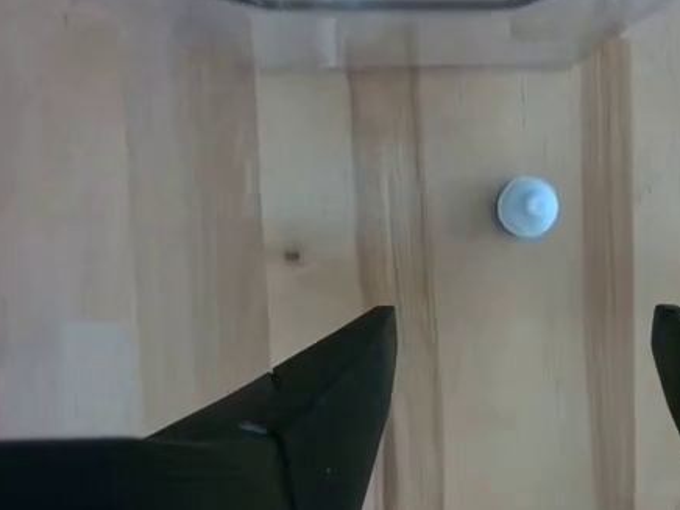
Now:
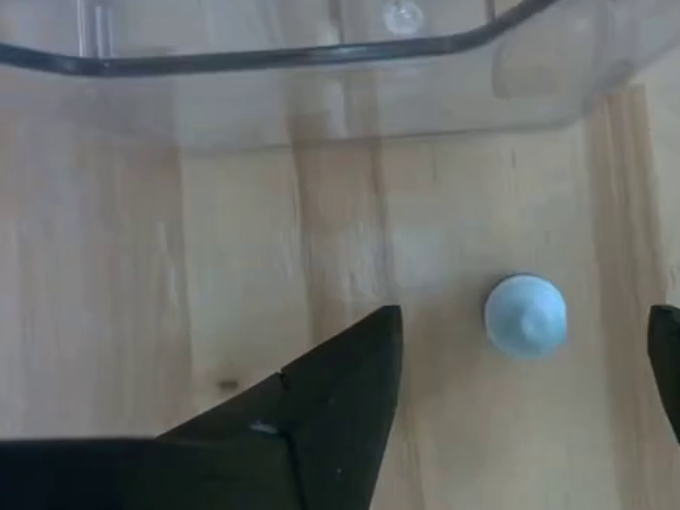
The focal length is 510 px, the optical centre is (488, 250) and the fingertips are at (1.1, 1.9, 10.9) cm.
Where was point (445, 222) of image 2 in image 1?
[467, 135]
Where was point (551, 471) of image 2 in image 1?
[536, 333]
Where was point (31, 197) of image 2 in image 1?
[134, 95]
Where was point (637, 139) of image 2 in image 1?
[620, 82]
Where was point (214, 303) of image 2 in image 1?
[282, 191]
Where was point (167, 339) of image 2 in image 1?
[243, 217]
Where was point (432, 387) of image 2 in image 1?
[450, 265]
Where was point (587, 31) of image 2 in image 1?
[588, 5]
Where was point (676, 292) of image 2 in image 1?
[640, 205]
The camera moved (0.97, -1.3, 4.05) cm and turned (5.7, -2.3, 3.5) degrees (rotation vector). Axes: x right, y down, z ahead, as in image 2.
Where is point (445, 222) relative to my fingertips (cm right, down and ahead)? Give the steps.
Same point in image 1: (467, 135)
Lens distortion: small
With the camera's turn undone = (467, 135) rotated by (-5.7, 2.3, -3.5) degrees = (482, 188)
Parallax in x = 482 − 445 = 37 px
Pixels from centre = 482 − 488 = -6 px
Depth = (focal length × move right − pixels from centre × move ahead) ÷ parallax = (510 × 0.97 − (-6) × 4.05) ÷ 37 = (494.7 − (-24.3)) ÷ 37 = 519 ÷ 37 = 14.0 cm
Right of the camera = (x − centre x) × depth ÷ focal length = (445 − 488) × 14.0 ÷ 510 = -1.2 cm
Down from the camera = (y − centre y) × depth ÷ focal length = (222 − 250) × 14.0 ÷ 510 = -0.8 cm
From the fingertips = (right, down, depth) − fingertips = (-1.2, -0.8, 14.0) − (1.1, 1.9, 10.9) = (-2.3, -2.7, 3.1) cm
Is that point where the fingertips would close? no
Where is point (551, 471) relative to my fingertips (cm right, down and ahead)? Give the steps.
Same point in image 1: (536, 333)
Lens distortion: small
With the camera's turn undone = (536, 333) rotated by (-5.7, 2.3, -3.5) degrees = (565, 383)
Parallax in y = 383 − 471 = -88 px
Pixels from centre = 383 − 250 = 133 px
Depth = (focal length × move down − pixels from centre × move ahead) ÷ parallax = (510 × (-1.3) − 133 × 4.05) ÷ (-88) = (-663 − 538.65) ÷ (-88) = -1201.65 ÷ (-88) = 13.7 cm
Right of the camera = (x − centre x) × depth ÷ focal length = (551 − 488) × 13.7 ÷ 510 = 1.7 cm
Down from the camera = (y − centre y) × depth ÷ focal length = (471 − 250) × 13.7 ÷ 510 = 5.9 cm
From the fingertips = (right, down, depth) − fingertips = (1.7, 5.9, 13.7) − (1.1, 1.9, 10.9) = (0.6, 4.0, 2.8) cm
Is that point where the fingertips would close? no
